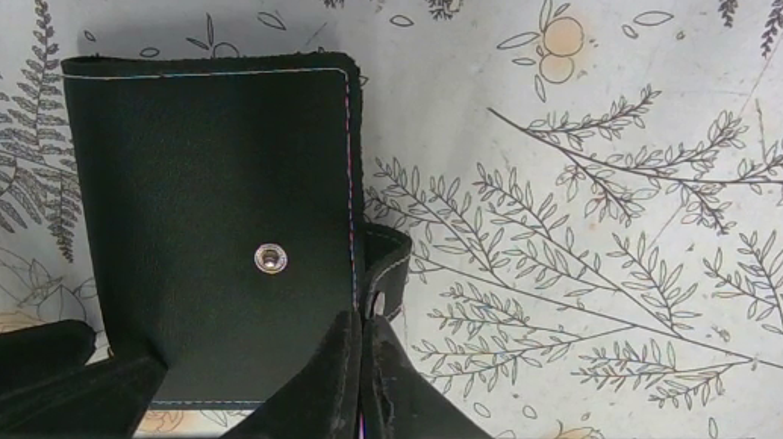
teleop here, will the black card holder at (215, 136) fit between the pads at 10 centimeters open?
yes

